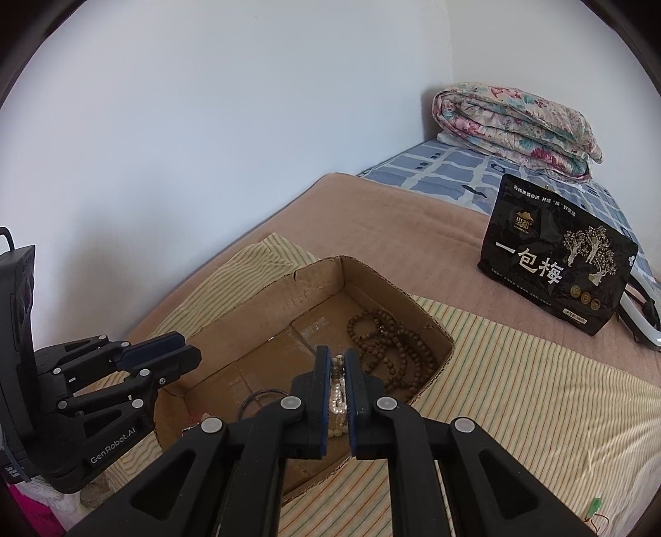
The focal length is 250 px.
Weighing the spot at (414, 394) against the spot at (367, 236) for camera distance, the nearer is the spot at (414, 394).
The vector from the spot at (318, 310) to the spot at (353, 494) has a length of 8.2 inches.
In this image, the depth of the spot at (318, 310) is roughly 12.0 inches.
The camera is separated from the spot at (250, 397) by 9.3 inches.
The Euclidean distance from the spot at (250, 397) to the spot at (367, 236) measures 12.0 inches.
